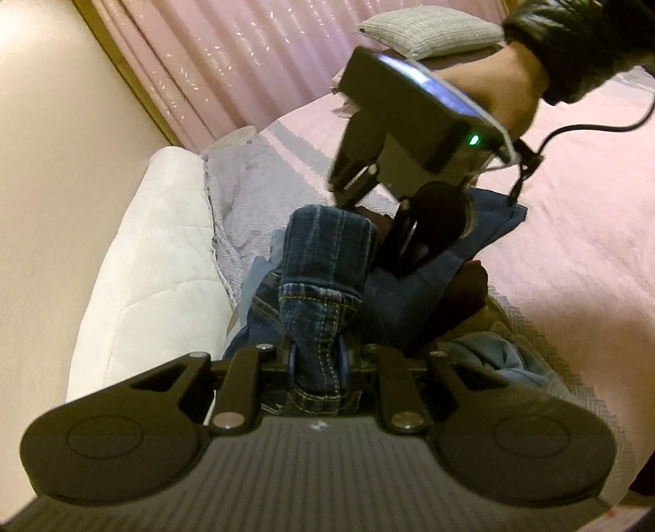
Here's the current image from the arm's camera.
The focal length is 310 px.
### If I'm looking through this camera, how far away is the spot at pixel column 576, row 304?
31.7 cm

### I want the one farther from the camera, the spot at pixel column 107, row 295 or the spot at pixel column 230, row 375.
The spot at pixel column 107, row 295

### What distance separates the spot at pixel column 133, row 402 from the camera?
6.0 cm

### How far are the spot at pixel column 309, row 109 and the spot at pixel column 107, row 295 from each other?
110.3 cm

### What's the distance from my viewpoint to the spot at pixel column 346, row 168?
26.4 cm

### What depth would a depth sensor at the camera report for the spot at pixel column 148, row 81?
120.2 cm

